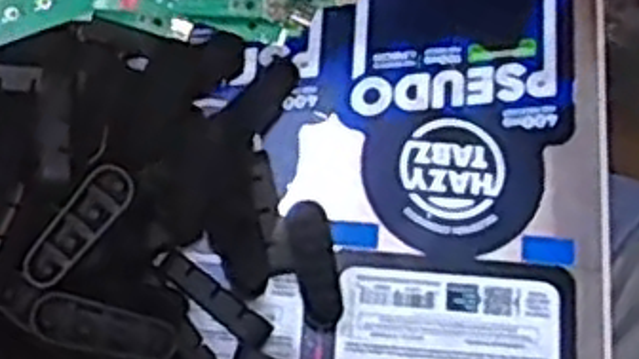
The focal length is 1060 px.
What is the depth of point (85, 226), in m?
0.364
